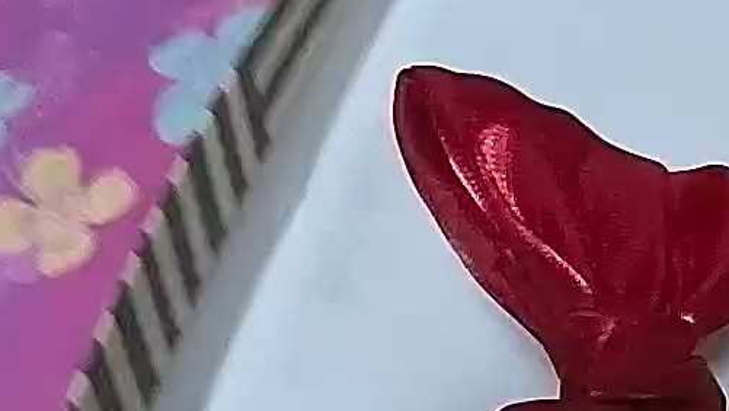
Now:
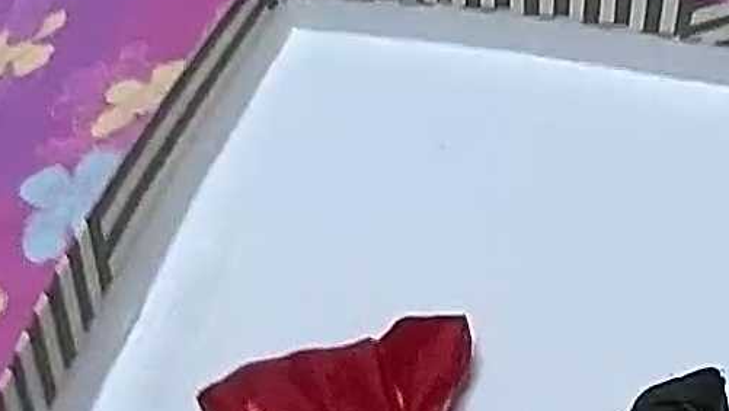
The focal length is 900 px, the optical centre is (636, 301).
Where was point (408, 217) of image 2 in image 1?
[638, 57]
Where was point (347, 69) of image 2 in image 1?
out of view
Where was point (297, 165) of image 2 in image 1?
[492, 7]
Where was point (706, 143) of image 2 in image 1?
out of view
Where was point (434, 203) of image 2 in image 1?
[669, 39]
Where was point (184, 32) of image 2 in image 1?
out of view
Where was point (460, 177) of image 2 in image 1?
[696, 10]
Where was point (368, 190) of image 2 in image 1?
[585, 29]
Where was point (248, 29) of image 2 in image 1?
out of view
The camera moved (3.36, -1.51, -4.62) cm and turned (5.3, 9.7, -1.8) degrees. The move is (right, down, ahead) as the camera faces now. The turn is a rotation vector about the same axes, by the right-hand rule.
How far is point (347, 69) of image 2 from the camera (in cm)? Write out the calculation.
Match in image 1: out of view, so can't triangulate
Estimated depth ≈ 29.4 cm
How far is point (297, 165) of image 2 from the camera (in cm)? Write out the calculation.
Match in image 1: (492, 7)
Lens distortion: too large to triangulate
Estimated depth ≈ 26.8 cm
